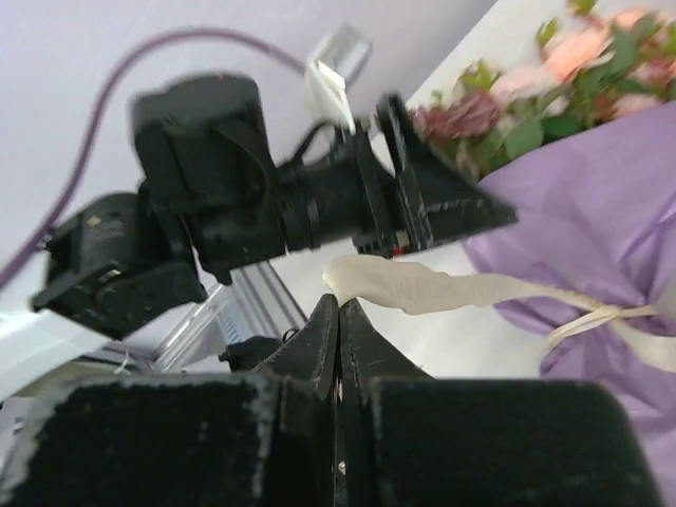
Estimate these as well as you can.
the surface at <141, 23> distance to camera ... 0.455m
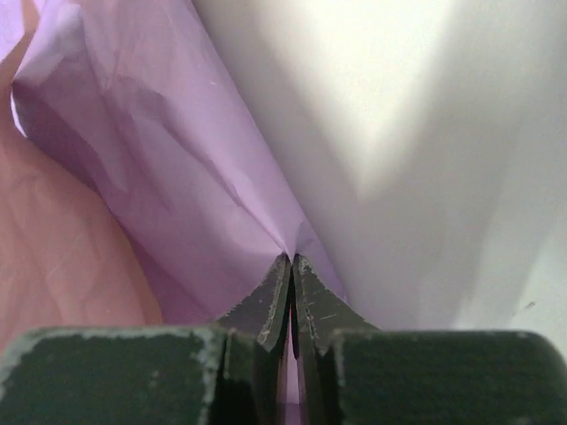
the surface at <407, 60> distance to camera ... 0.127m
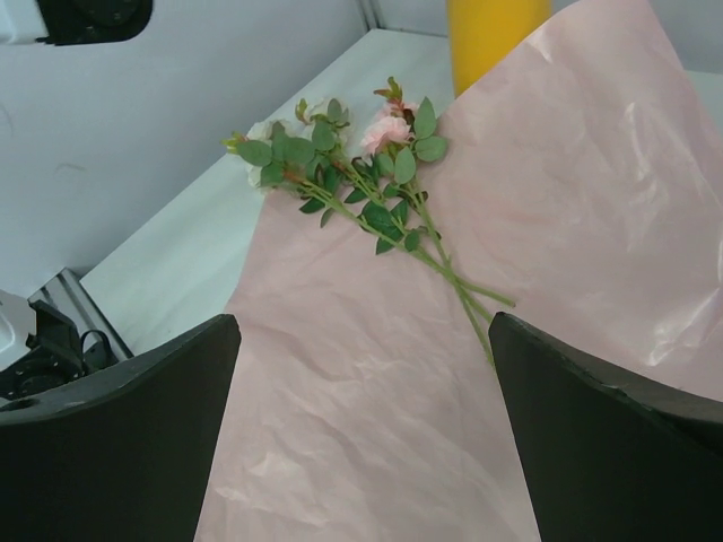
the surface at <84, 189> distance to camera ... 0.665m
